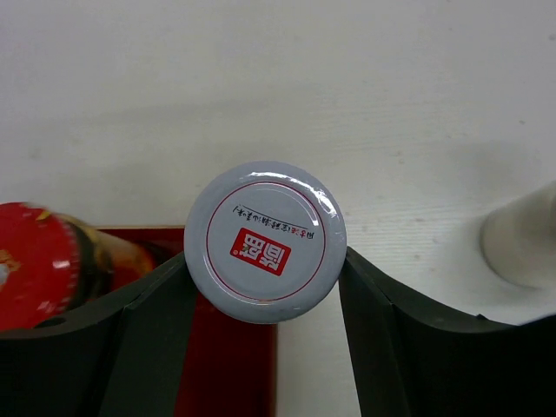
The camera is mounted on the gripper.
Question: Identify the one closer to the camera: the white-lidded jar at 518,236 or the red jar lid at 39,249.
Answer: The red jar lid.

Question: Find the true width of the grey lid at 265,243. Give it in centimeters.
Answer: 6.0 centimeters.

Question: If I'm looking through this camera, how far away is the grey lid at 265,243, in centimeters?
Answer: 12.7 centimeters.

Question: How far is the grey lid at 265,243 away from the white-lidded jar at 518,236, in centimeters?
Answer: 18.2 centimeters.

